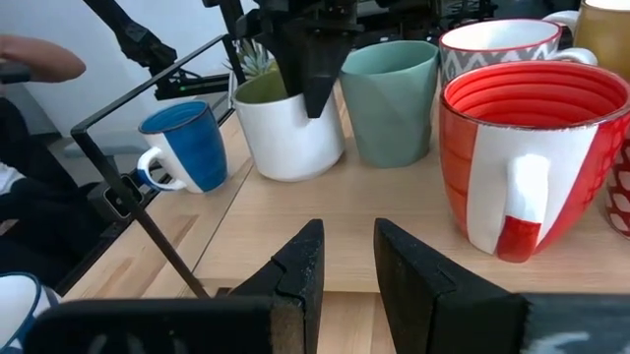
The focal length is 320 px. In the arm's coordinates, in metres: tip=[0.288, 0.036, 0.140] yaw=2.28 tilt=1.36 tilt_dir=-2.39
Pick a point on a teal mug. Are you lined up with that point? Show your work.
Teal mug: pixel (389, 98)
Going straight down, the gripper lands: below the image
Gap right in the image ≈ 0.040 m
Gap up in the image ≈ 0.171 m
Image right, in the arm's axes = (cos(yaw), sin(yaw)) = (cos(2.28), sin(2.28)) = (-0.651, 0.759)
Image up, in the arm's axes = (-sin(yaw), cos(yaw)) = (-0.759, -0.651)
Move = gap right × image right + gap up × image up = 0.040 × (-0.651, 0.759) + 0.171 × (-0.759, -0.651) = (-0.156, -0.081) m
New position = tip + move = (0.288, 0.036) + (-0.156, -0.081) = (0.132, -0.045) m
Length of the move = √((-0.156)² + (-0.081)²) = 0.176 m
Lined up (within 0.02 m)? 0.176 ≥ 0.02, so no
